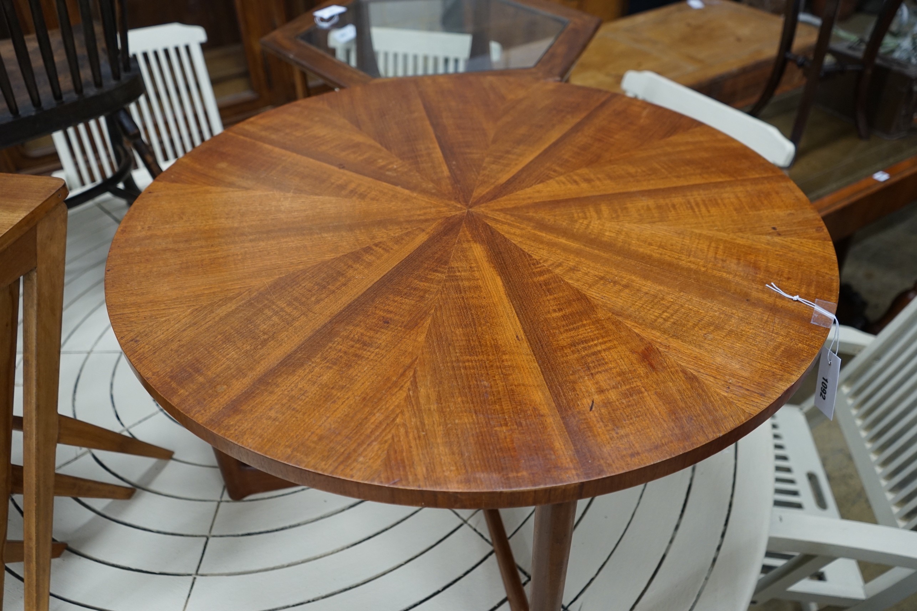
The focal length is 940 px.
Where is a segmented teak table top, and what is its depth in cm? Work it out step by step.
Pixel: (469, 288)
Edges: (105, 294), (837, 283)
Span in pixels = √((837 − 105)² + (294 − 283)²) = 732 px
Real span ≈ 88.0 cm
Depth = focal length × real span / span in pixels = 940 × 88.0 / 732 = 113.0 cm
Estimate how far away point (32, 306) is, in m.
1.130
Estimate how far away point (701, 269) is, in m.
1.154
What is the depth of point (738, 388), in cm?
101.7
